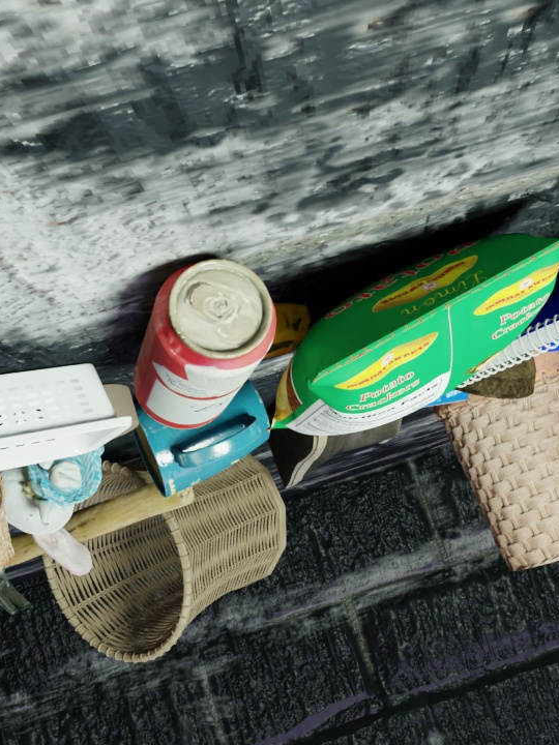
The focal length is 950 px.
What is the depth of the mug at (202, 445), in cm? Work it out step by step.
Edges: (140, 453), (268, 421)
True size ≈ 11.2 cm
Size in pixels = √((268 - 140)² + (453 - 421)²) = 132 px
Depth = focal length × true size / size in pixels = 950 × 11.2 / 132 = 80.6 cm
